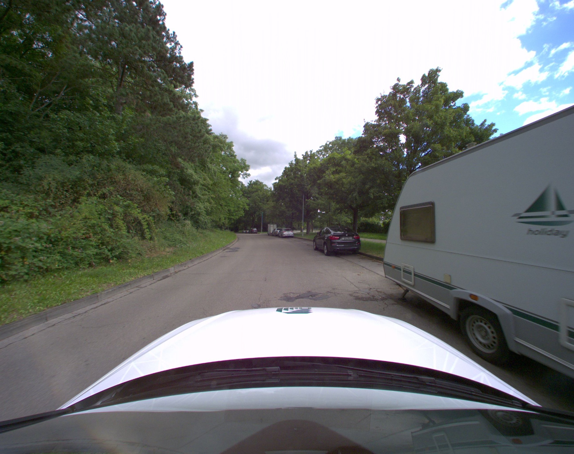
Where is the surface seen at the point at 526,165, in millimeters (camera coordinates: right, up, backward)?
(2170, 549, -1977)

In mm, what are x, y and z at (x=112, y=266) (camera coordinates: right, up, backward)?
(-5129, -1162, -6164)

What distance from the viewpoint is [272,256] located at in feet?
39.1

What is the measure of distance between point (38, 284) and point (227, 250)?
11230 millimetres

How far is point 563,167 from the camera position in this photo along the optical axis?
5.63 feet

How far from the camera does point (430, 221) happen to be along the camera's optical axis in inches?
126

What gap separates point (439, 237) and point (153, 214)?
9.93 m

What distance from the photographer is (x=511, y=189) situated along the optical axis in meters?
2.11

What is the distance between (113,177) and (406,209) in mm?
9937

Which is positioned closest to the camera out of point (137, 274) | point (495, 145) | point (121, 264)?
point (495, 145)

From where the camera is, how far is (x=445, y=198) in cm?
297

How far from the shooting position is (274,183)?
118 ft

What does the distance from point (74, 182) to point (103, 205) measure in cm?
134

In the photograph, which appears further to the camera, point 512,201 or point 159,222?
point 159,222

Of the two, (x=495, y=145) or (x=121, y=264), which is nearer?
(x=495, y=145)

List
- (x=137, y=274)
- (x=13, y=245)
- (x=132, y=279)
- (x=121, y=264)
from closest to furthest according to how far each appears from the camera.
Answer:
(x=13, y=245), (x=132, y=279), (x=137, y=274), (x=121, y=264)

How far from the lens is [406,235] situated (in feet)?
12.9

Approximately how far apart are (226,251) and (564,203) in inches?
594

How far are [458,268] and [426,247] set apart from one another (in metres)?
0.65

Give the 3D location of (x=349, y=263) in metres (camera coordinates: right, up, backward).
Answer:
(2.44, -1.56, -9.02)

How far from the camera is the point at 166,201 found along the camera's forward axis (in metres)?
9.56

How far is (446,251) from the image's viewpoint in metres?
2.98
